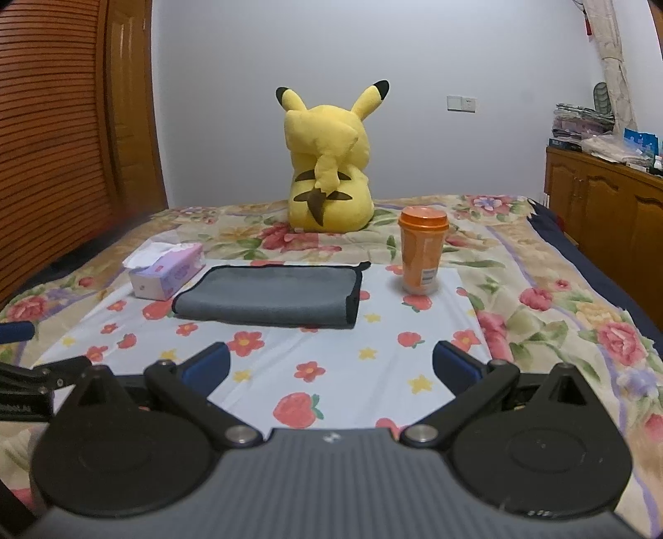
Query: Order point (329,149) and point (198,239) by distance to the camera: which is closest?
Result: Point (329,149)
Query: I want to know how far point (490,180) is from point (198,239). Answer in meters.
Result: 1.65 m
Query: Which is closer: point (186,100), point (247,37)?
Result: Point (247,37)
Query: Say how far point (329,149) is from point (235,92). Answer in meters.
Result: 1.33 m
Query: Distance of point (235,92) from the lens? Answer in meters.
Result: 1.60 m
